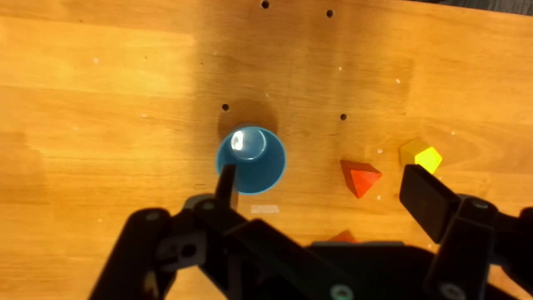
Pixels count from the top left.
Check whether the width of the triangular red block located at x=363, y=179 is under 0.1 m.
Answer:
yes
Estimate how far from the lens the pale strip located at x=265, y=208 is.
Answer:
0.447 m
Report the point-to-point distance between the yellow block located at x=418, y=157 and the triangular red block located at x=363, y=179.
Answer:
0.086 m
